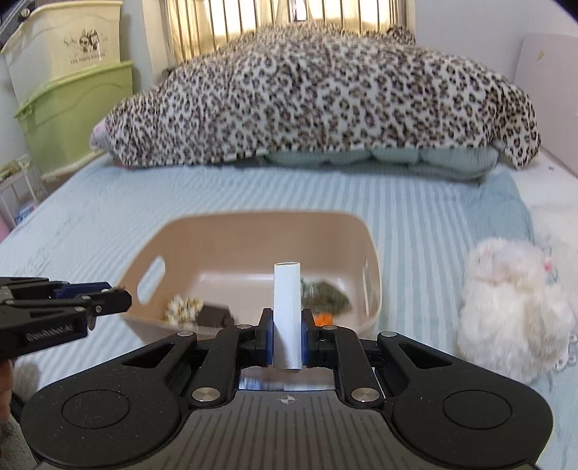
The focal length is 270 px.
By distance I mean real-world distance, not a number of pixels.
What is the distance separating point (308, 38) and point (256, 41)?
2.172ft

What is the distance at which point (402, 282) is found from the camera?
39.0cm

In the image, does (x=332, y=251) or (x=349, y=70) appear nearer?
(x=332, y=251)

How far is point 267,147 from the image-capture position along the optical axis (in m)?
0.70

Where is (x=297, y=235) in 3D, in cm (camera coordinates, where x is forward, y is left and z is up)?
(38.6, -1.5, 2.7)

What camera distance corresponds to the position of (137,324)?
0.24 meters

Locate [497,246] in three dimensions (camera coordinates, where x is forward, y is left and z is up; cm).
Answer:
(31.4, -31.3, 1.2)

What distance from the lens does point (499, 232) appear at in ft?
1.49

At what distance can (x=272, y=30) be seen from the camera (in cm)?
116.6

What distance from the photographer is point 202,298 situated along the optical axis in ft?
1.35

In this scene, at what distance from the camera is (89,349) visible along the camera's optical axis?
32.5 centimetres

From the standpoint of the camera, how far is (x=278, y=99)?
0.61 m

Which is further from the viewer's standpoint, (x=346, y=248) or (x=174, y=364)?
(x=346, y=248)

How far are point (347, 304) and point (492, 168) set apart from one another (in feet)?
2.10

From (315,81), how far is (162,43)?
135.9 centimetres

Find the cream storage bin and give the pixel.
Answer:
(65,47)

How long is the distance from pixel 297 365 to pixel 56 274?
0.64m

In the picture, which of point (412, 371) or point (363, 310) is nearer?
point (412, 371)
